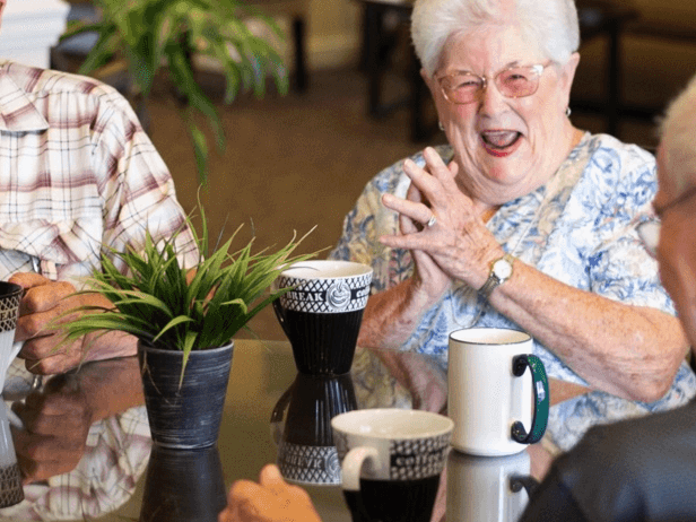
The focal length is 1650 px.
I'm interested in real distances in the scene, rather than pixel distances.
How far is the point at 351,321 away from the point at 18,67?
77cm

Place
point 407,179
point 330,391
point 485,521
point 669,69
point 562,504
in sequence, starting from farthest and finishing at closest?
point 669,69
point 407,179
point 330,391
point 485,521
point 562,504

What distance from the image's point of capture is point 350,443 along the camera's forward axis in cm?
140

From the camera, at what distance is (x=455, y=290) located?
211 cm

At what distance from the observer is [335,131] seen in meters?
7.53

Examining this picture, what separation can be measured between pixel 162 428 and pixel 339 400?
26 centimetres

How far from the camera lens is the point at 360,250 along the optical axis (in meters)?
2.26

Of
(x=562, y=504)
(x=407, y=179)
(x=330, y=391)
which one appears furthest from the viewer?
(x=407, y=179)

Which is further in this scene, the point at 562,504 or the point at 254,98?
the point at 254,98

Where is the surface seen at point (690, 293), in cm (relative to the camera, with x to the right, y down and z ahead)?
(25, 2, 122)

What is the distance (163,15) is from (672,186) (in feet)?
10.1

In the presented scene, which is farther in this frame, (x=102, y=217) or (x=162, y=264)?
(x=102, y=217)

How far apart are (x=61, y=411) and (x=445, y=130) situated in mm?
691

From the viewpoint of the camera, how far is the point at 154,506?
4.89 feet

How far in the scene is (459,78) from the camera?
215 centimetres

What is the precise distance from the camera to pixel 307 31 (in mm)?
9011

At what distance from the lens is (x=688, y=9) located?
715cm

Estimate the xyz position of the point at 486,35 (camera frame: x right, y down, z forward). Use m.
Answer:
(0.18, -0.29, 2.14)

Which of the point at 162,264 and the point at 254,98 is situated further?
the point at 254,98

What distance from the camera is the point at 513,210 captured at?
2.17 m

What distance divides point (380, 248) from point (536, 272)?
0.31m

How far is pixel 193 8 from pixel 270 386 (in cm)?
245

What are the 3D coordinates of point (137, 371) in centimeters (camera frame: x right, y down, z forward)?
(-26, 13, 199)
